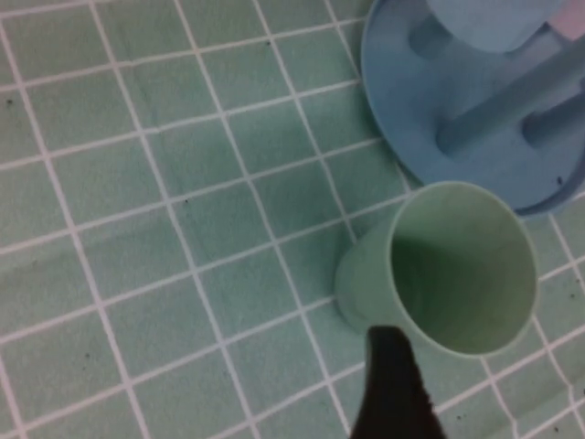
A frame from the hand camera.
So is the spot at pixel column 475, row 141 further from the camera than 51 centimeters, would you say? no
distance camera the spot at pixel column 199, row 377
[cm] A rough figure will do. 28 centimeters
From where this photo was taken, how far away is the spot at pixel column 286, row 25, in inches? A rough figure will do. 14 inches
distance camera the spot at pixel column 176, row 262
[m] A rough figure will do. 0.29 meters
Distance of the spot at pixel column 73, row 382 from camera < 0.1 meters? no
